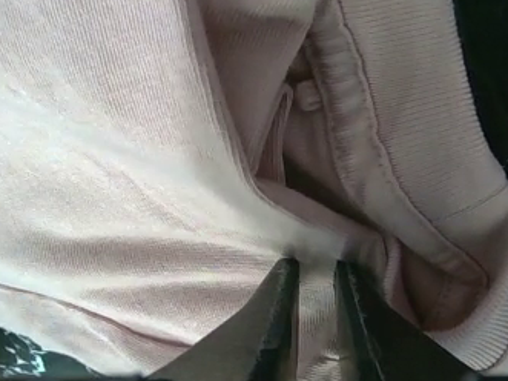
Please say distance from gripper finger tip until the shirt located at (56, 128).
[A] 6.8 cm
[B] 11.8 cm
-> A
